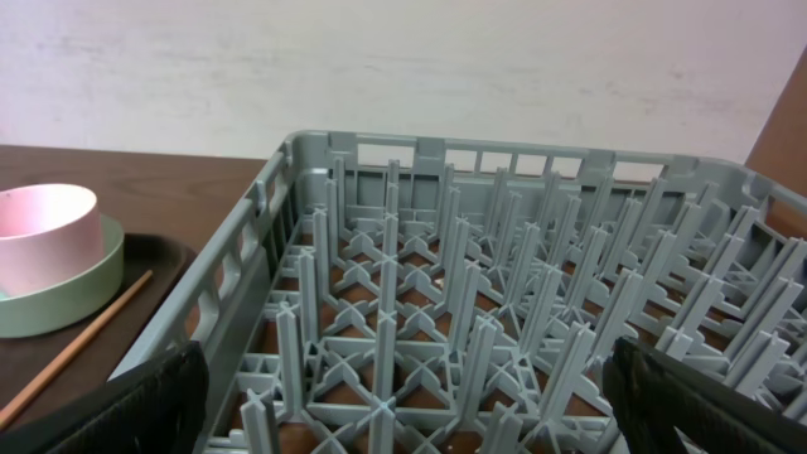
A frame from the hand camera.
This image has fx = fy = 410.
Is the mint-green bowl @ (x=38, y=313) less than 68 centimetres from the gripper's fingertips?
Yes
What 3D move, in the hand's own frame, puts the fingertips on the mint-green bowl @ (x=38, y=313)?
Left 24.9 centimetres, then down 9.9 centimetres, then forward 15.4 centimetres
